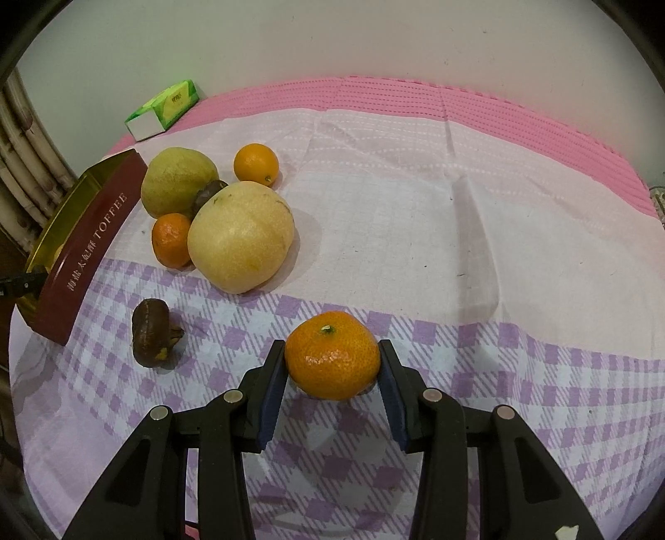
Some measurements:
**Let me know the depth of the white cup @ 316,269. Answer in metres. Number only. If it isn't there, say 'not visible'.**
not visible

**What distance is the green pear @ 179,187 from the camera at? Answer in metres. Number only. If it isn't there, say 'not visible'.**
0.153

**Range to the point at 124,374? Answer in metres. Number only.**
0.128

**Which one is closer up, the orange @ 255,164 or the point at 355,484? If it isn't there, say 'not visible'.**
point at 355,484

**Point to a small mandarin, then give the depth in metres. If it isn't there, say 'not visible'.**
170,239, 0.142 meters

**Camera-to-point at 273,169 range? Answer in metres. Number only.**
0.181

